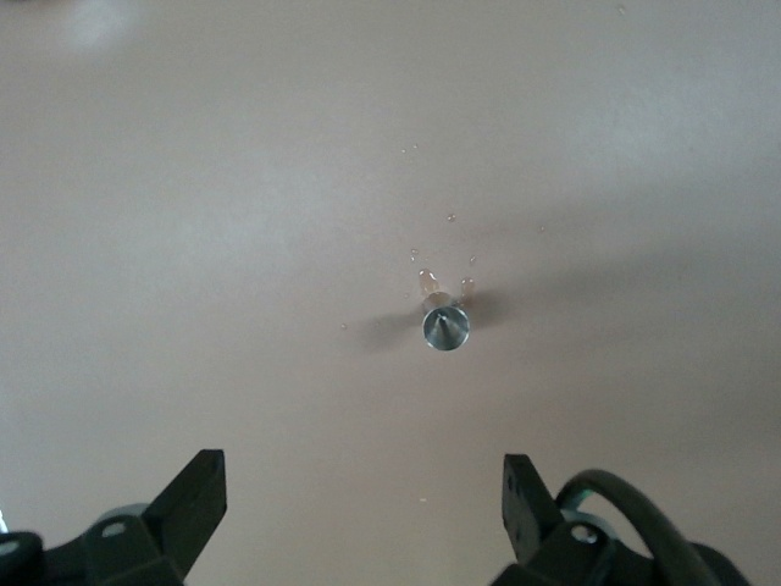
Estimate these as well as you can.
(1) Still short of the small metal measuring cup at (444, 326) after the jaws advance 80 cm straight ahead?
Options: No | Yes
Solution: No
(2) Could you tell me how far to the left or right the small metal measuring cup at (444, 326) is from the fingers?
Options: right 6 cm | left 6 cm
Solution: right 6 cm
